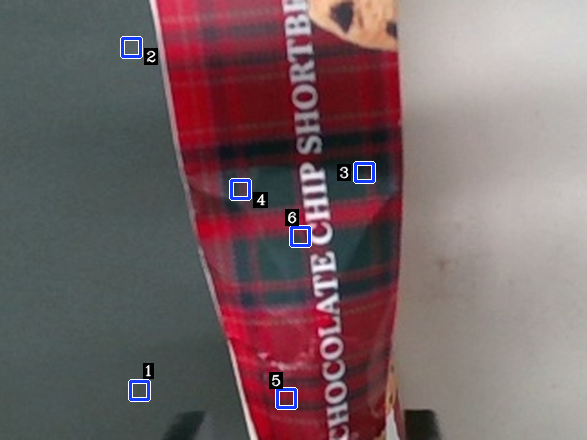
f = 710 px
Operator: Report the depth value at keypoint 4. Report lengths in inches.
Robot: Somewhere near 5.0 inches.
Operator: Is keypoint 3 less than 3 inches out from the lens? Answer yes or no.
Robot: no
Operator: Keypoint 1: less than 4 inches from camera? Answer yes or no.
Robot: no
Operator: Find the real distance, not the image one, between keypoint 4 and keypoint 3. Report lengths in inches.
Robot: Just about 0.9 inches.
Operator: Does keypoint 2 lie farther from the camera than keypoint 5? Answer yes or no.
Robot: yes
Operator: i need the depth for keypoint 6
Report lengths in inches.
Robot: About 5.0 inches.
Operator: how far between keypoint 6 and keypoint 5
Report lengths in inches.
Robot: My estimate is 1.3 inches.
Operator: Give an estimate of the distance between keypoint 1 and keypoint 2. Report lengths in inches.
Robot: Just about 4.1 inches.
